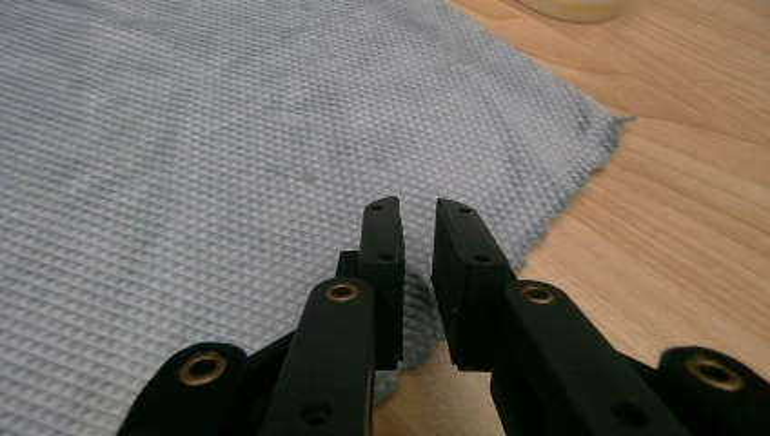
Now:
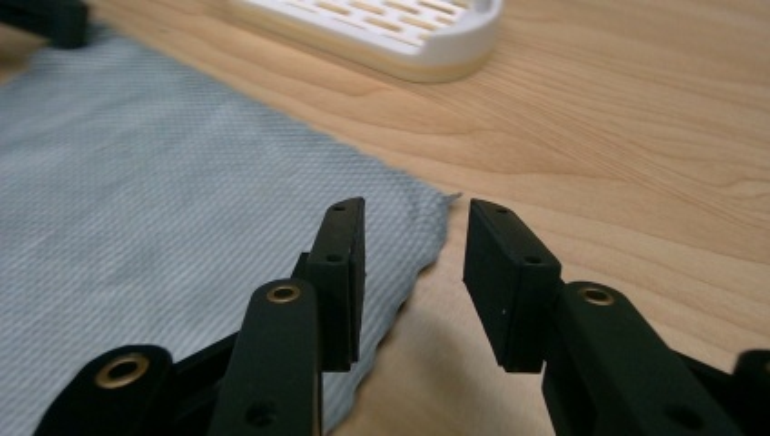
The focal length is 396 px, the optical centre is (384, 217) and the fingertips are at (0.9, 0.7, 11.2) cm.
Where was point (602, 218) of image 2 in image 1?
[735, 173]
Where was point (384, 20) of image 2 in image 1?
out of view
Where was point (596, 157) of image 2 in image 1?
[729, 117]
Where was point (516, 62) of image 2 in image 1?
[650, 18]
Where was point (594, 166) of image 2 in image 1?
[728, 125]
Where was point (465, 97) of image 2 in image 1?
[600, 40]
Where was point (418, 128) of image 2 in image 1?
[555, 59]
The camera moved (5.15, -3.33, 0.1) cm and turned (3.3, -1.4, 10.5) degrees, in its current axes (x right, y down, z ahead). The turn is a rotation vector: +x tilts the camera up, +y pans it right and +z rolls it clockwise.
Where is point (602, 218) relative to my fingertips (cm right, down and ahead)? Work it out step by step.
In image 1: (735, 173)
Lens distortion: small
With the camera's turn undone = (735, 173) rotated by (-3.3, 1.4, -10.5) degrees = (737, 130)
Parallax in x = 737 − 602 = 135 px
Pixels from centre = 737 − 384 = 353 px
Depth = (focal length × move right − pixels from centre × move ahead) / parallax = (396 × 5.15 − 353 × 0.1) / 135 = (2039.4 − 35.3) / 135 = 2004.1 / 135 = 14.8 cm
Right of the camera = (x − centre x) × depth / focal length = (602 − 384) × 14.8 / 396 = 8.1 cm
Down from the camera = (y − centre y) × depth / focal length = (218 − 217) × 14.8 / 396 = 0.0 cm
From the fingertips = (right, down, depth) − fingertips = (8.1, 0.0, 14.8) − (0.9, 0.7, 11.2) = (7.2, -0.7, 3.6) cm
Between the fingers? no
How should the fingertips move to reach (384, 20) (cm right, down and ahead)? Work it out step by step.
In image 1: out of view, so can't triangulate
Depth ≈ 20.0 cm
Right of the camera = (x − centre x) × depth / focal length = (384 − 384) × 20.0 / 396 = 0.0 cm
Down from the camera = (y − centre y) × depth / focal length = (20 − 217) × 20.0 / 396 = -9.9 cm
From the fingertips = (right, down, depth) − fingertips = (0.0, -9.9, 20.0) − (0.9, 0.7, 11.2) = (-0.9, -10.6, 8.8) cm
Between the fingers? no
